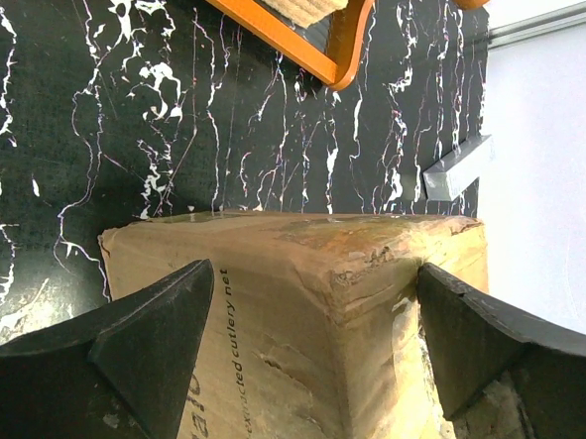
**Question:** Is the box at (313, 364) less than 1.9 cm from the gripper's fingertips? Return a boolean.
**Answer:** false

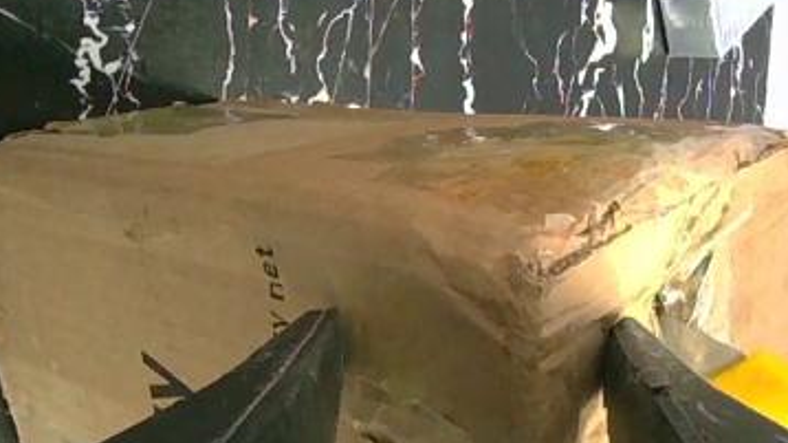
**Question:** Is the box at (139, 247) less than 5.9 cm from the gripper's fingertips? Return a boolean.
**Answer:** false

